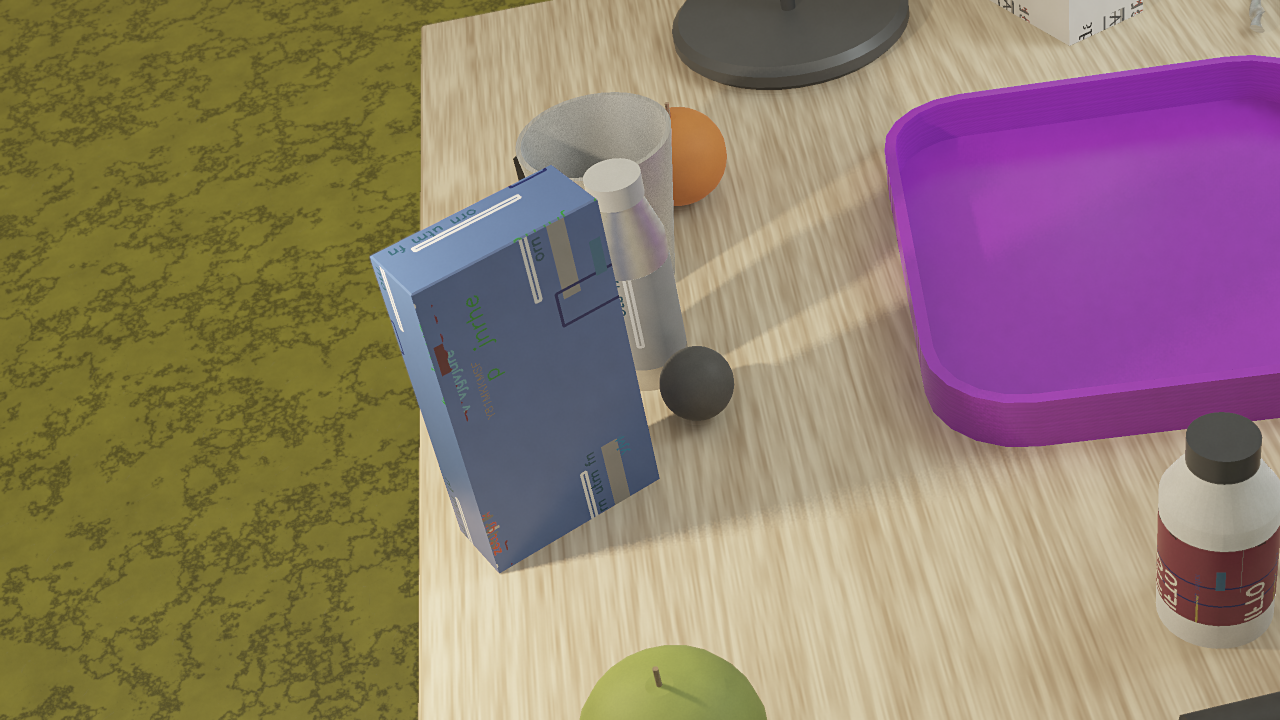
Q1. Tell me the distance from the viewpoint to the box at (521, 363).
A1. 0.829 metres.

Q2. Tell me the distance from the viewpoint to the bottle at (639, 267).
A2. 0.923 metres.

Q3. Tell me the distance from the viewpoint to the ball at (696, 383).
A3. 0.923 metres.

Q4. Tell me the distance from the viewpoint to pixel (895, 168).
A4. 1.045 metres.

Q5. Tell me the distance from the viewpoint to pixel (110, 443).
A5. 2.193 metres.

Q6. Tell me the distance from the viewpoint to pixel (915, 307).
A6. 0.945 metres.

